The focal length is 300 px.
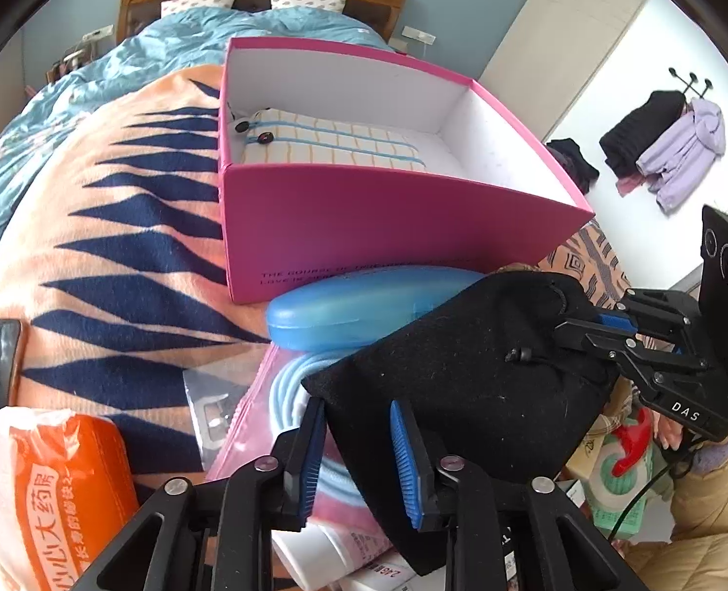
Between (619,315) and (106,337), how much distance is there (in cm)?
30.9

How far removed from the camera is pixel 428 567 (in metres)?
0.08

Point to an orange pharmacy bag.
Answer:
(62, 495)

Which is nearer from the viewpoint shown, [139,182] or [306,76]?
[139,182]

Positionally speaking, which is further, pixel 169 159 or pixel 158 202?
pixel 169 159

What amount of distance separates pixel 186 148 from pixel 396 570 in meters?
0.35

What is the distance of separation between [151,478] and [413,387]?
0.15m

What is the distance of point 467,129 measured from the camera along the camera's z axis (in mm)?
340

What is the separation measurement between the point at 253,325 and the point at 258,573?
153 mm

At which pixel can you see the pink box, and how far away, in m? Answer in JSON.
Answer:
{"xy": [358, 229], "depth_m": 0.154}

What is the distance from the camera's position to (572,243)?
1.283ft

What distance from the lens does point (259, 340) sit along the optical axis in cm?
17.4

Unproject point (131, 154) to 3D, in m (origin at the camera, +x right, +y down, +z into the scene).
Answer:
(-0.234, -0.154, 0.218)

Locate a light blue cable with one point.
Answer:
(289, 402)

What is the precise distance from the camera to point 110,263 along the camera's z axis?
162 mm

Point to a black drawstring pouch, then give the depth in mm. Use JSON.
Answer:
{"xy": [476, 377], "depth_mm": 133}

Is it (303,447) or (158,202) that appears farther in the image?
(158,202)

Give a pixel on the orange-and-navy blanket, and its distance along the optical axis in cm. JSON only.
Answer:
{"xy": [112, 239], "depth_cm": 17.0}

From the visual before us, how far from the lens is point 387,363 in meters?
0.13

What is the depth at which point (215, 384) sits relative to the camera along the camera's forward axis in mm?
150

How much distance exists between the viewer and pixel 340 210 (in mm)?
137

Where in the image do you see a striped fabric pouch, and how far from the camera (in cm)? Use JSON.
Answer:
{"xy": [328, 146], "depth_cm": 26.7}

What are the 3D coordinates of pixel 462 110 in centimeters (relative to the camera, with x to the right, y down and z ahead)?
(13.0, -25.0, 33.6)
